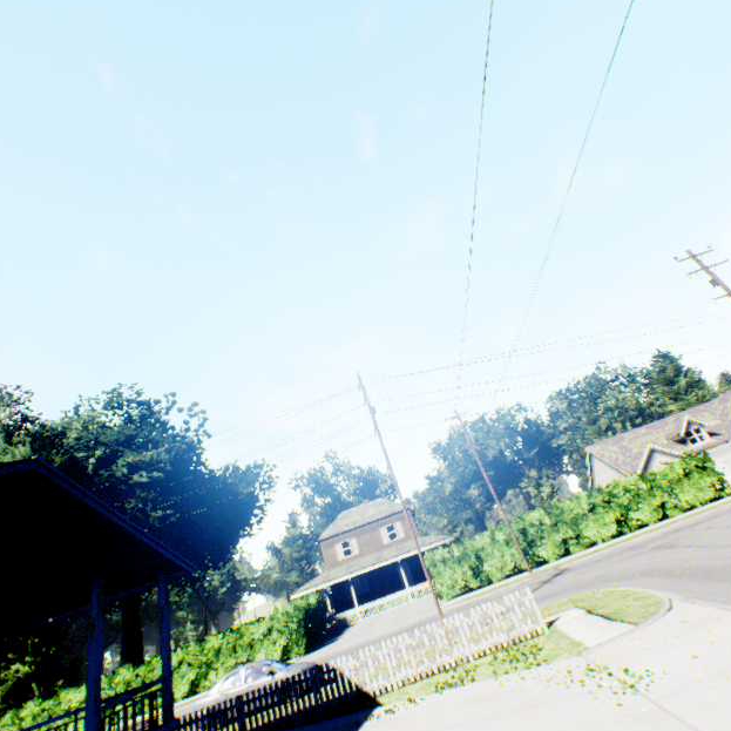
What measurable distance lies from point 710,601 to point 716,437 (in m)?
38.4

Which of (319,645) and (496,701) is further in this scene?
(319,645)

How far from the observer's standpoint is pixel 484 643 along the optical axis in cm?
1179

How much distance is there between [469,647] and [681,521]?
61.3 feet

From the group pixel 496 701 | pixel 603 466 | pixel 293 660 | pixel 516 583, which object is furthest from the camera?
pixel 603 466

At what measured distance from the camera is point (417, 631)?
12.2 metres

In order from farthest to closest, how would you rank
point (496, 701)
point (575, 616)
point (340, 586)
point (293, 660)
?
1. point (340, 586)
2. point (293, 660)
3. point (575, 616)
4. point (496, 701)

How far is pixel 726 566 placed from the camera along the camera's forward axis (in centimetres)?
1168

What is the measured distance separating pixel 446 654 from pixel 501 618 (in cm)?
269

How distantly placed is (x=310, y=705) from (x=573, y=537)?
23.0 m

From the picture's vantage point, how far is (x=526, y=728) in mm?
6429

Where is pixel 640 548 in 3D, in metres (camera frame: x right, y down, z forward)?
(14.48, 9.70, 19.63)

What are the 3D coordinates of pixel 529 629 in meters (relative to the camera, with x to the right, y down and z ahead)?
(5.19, 8.36, 11.79)

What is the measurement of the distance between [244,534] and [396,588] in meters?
28.7

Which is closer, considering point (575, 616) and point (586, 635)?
point (586, 635)

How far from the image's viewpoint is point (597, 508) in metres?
26.8

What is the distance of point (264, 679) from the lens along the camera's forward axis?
14781 millimetres

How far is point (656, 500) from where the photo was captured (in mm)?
26421

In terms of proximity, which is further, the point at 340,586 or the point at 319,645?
the point at 340,586

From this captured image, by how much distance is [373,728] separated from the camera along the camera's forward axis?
26.4ft

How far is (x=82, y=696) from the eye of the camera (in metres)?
26.0

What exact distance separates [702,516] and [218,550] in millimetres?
58120

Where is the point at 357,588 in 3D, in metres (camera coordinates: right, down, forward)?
(-0.89, 25.13, 42.19)
